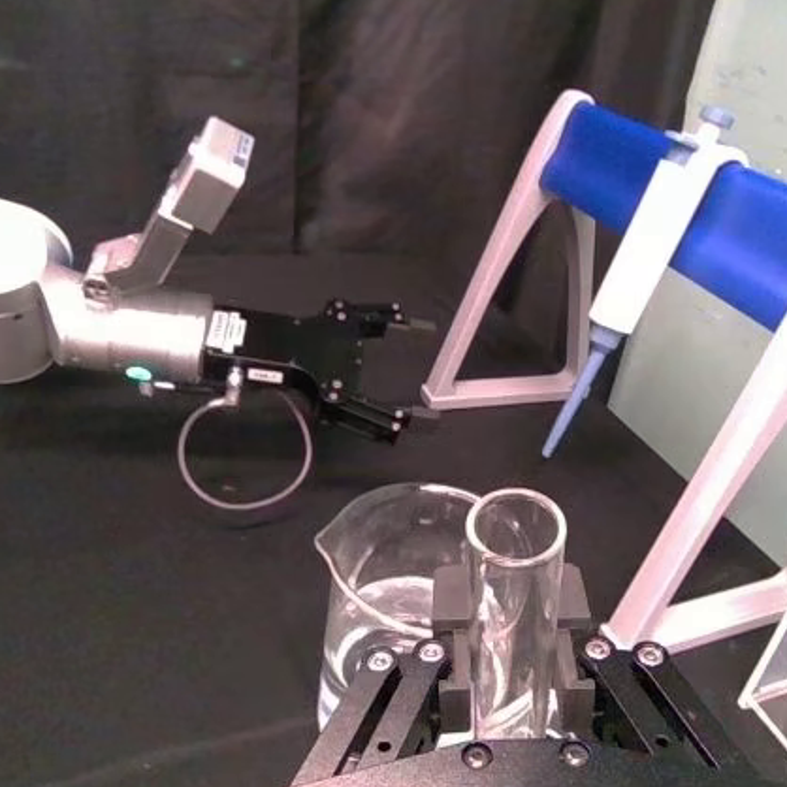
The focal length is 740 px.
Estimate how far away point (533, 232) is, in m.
1.00
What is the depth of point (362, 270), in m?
0.90
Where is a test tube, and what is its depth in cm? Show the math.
Position in the image: (513, 526)
Endpoints: (473, 613), (558, 613)
Size in the image = 558 - 473 = 85 px
Physical size: about 1.6 cm
Distance = focal length * physical size / size in the image = 740 * 1.6 / 85 = 13.9 cm
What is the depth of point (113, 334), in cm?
42.6
